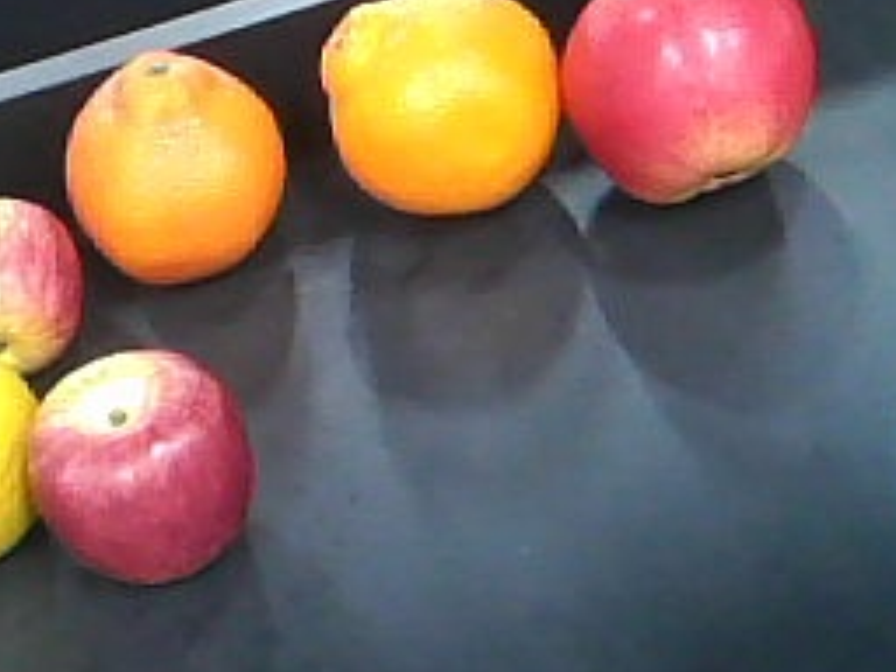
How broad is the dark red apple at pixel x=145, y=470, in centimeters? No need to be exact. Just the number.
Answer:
8
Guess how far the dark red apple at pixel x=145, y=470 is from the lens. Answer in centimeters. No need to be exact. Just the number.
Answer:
57
